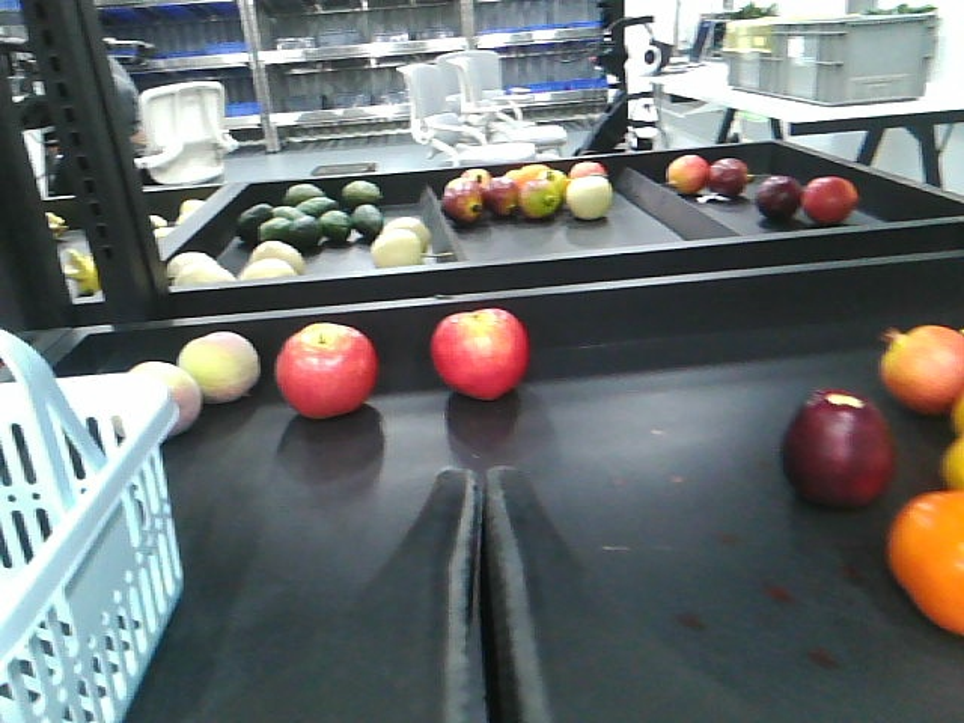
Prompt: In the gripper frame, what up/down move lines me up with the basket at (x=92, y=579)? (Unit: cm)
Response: Shift 17.9 cm down.

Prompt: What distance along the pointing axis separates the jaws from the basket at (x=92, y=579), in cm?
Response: I'd say 21.3 cm.

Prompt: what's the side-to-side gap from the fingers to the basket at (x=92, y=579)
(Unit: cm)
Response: Should be 19.4 cm left.

